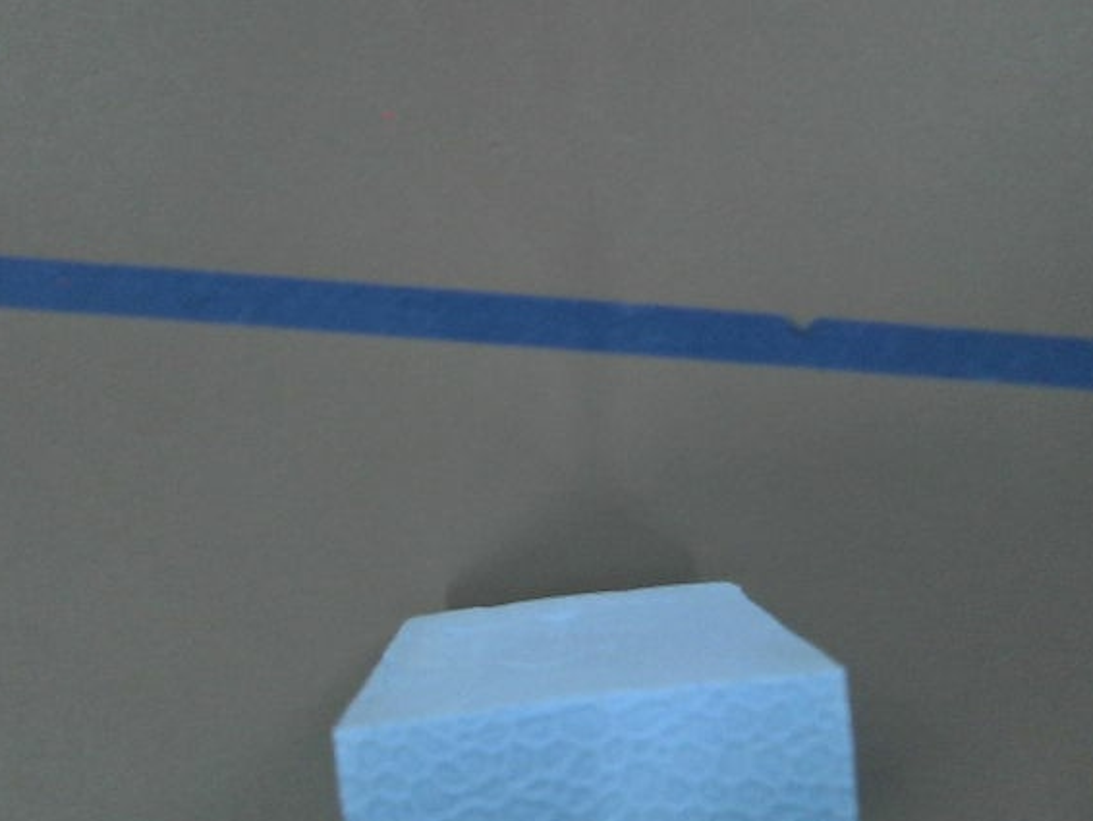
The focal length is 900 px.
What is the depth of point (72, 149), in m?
0.175
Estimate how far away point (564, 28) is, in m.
0.176
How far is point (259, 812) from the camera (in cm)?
17.0
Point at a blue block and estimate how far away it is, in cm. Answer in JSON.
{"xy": [661, 715], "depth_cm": 10.1}
